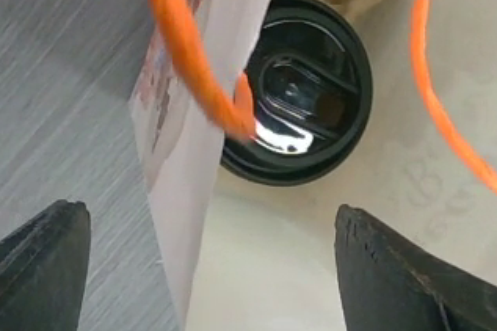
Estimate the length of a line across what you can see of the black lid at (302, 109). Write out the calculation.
Actual size ≈ 8.3 cm
Opposite edges: (281, 184), (330, 10)
Size in the image = √((330 - 281)² + (184 - 10)²) = 181 px
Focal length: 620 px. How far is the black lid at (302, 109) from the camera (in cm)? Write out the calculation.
Distance = focal length · actual size / size in the image = 620 · 8.3 / 181 = 28.4 cm
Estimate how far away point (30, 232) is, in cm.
11.8
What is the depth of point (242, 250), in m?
0.216
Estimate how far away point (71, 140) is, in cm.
40.3
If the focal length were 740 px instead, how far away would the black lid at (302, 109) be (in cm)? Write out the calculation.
Distance = focal length · actual size / size in the image = 740 · 8.3 / 181 = 33.9 cm
